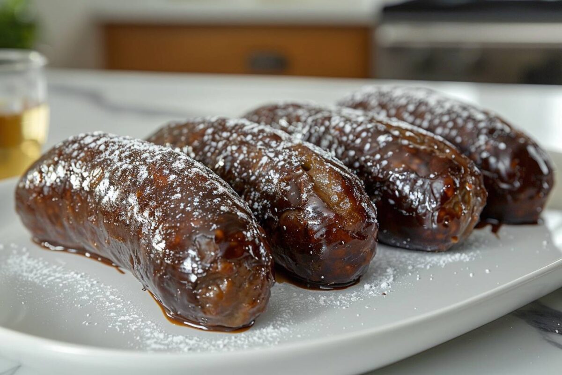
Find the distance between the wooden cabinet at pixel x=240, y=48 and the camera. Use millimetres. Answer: 2178 millimetres
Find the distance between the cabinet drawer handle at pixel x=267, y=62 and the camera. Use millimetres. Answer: 2140 millimetres
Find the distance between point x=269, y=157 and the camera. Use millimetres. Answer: 1054 millimetres
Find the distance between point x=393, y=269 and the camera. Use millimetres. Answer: 1056 millimetres
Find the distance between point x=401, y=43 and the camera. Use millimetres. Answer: 1902 millimetres
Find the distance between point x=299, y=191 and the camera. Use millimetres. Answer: 1036 millimetres
